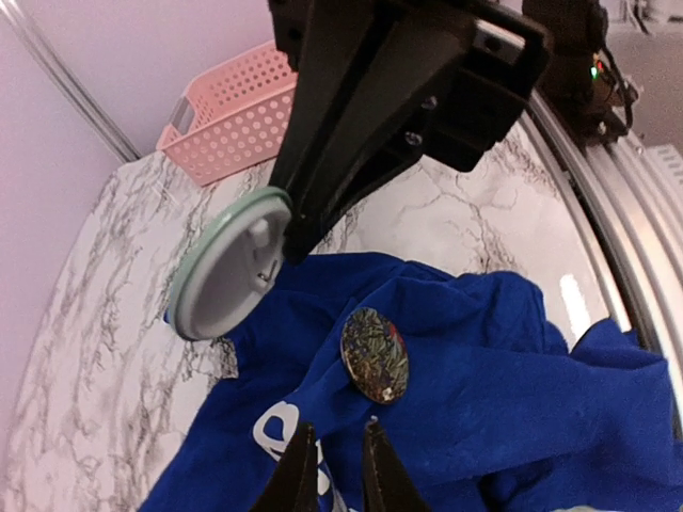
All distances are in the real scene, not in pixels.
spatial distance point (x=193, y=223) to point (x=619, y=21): 29.6 in
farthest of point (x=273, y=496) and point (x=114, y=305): point (x=114, y=305)
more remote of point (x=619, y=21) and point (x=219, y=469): point (x=619, y=21)
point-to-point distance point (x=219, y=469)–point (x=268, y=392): 2.9 in
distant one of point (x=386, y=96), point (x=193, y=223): point (x=193, y=223)
